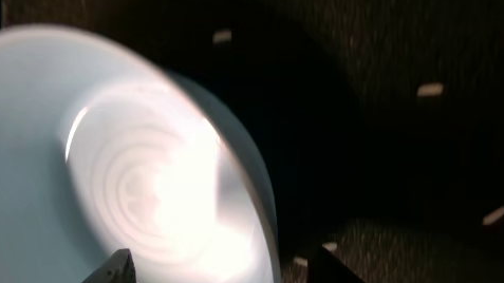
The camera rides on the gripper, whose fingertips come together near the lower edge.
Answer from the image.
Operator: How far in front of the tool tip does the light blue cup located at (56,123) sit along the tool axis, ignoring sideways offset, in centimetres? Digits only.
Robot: 5.3
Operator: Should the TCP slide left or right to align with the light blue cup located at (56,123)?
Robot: left
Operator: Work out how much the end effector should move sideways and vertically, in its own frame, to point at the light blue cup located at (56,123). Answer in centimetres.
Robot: 6.6 to the left; 2.6 up
